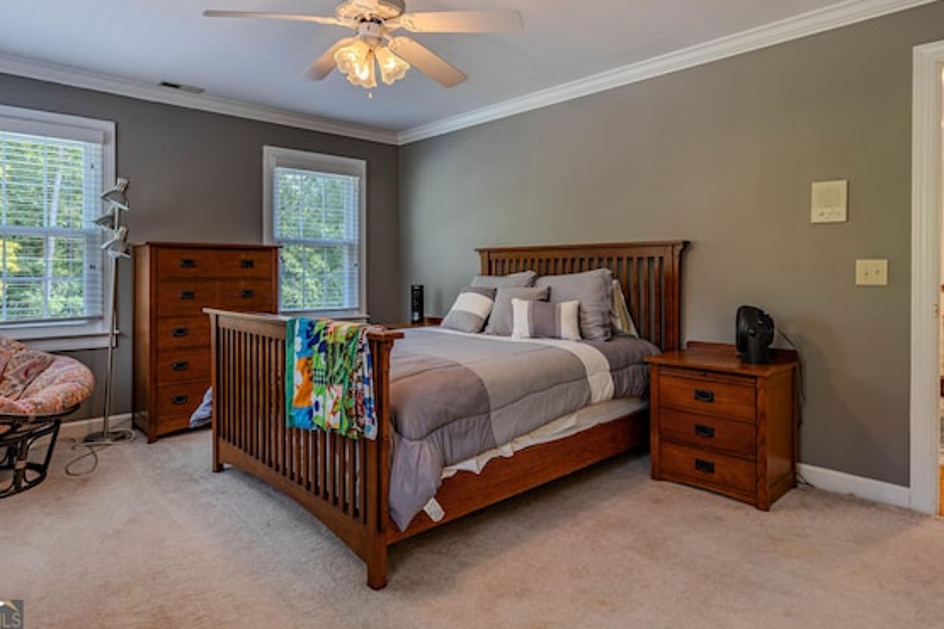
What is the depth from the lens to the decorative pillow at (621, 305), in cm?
360.2
